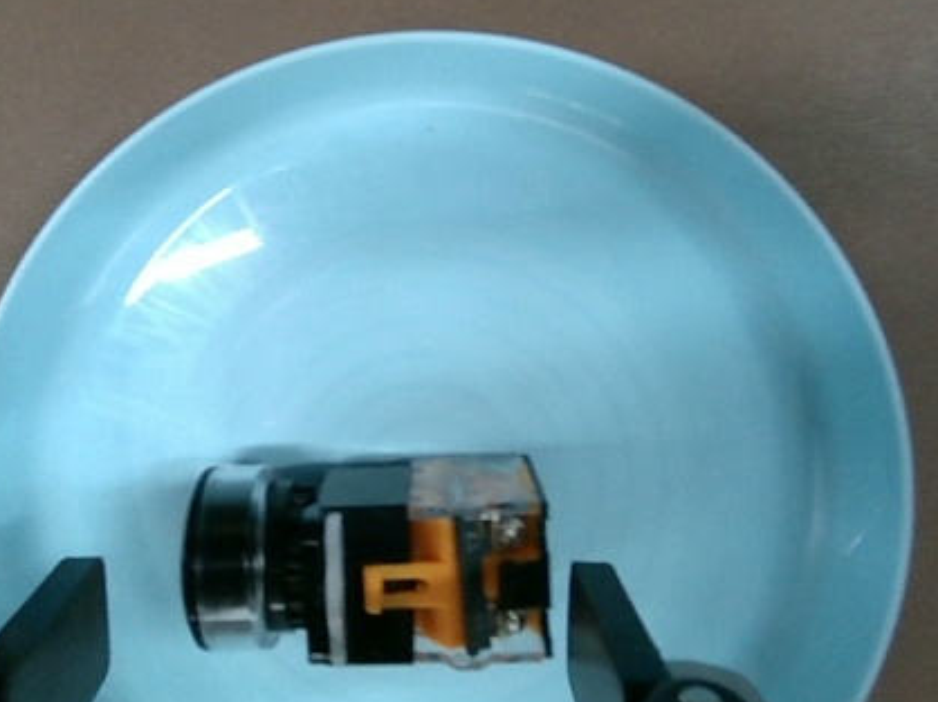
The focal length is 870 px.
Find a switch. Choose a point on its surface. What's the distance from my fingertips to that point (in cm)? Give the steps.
Where the fingertips would meet: pixel (336, 616), depth ~ 16.4 cm
Switch: pixel (387, 561), depth ~ 15.1 cm
Forward = object depth - fingertip depth = 15.1 - 16.4 = -1.3 cm
Right of the fingertips ~ 1.0 cm
Down from the fingertips ~ -1.5 cm
Distance = sqrt(forward**2 + right**2 + down**2) = sqrt((-1.3)**2 + 1.0**2 + (-1.5)**2) = 2.2 cm
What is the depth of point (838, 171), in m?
0.180
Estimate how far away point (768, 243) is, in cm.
16.9
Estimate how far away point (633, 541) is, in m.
0.183
